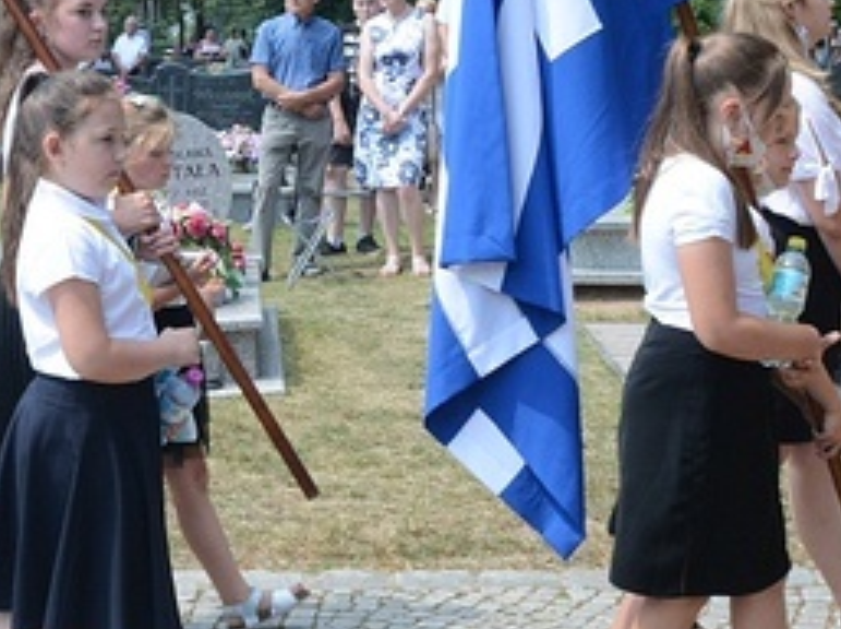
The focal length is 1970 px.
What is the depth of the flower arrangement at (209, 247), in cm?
635.5
